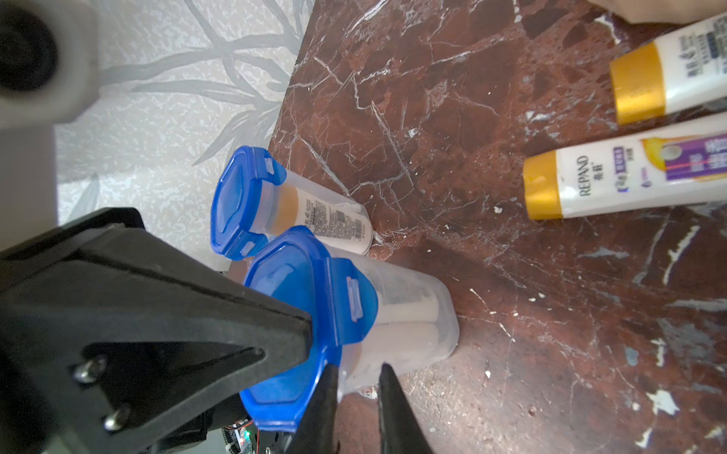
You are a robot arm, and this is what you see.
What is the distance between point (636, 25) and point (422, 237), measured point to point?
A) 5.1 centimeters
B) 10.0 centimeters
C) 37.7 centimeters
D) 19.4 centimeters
D)
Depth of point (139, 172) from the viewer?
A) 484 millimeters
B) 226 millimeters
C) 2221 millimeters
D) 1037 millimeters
A)
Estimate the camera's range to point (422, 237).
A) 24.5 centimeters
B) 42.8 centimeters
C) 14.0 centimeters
A)
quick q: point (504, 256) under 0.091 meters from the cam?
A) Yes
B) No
B)
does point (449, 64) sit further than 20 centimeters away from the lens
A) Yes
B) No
A)
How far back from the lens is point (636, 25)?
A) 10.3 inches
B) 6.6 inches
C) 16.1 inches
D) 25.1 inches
B)
